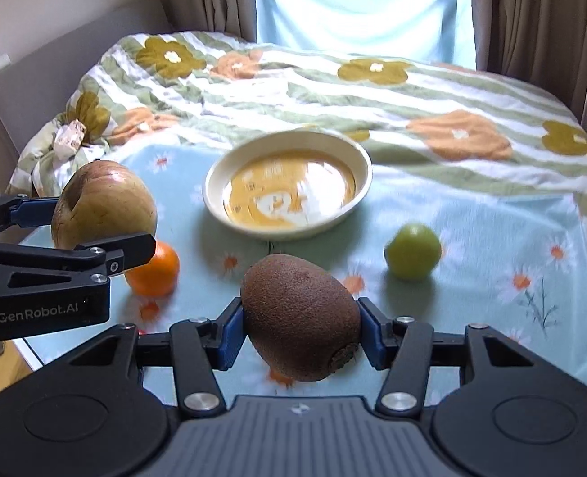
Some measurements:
camera range to the spot at column 47, row 188:
911 mm
lens-to-spot at column 84, row 300 distance:
100 mm
farther target (the spot at column 427, row 57, the spot at column 579, row 325):
the spot at column 427, row 57
farther item, the spot at column 282, row 89 vs the spot at column 507, row 255:
the spot at column 282, row 89
the spot at column 318, row 250 distance to camera:
344 mm
direct distance the spot at column 47, row 188–the spot at column 427, row 57:
1684 mm
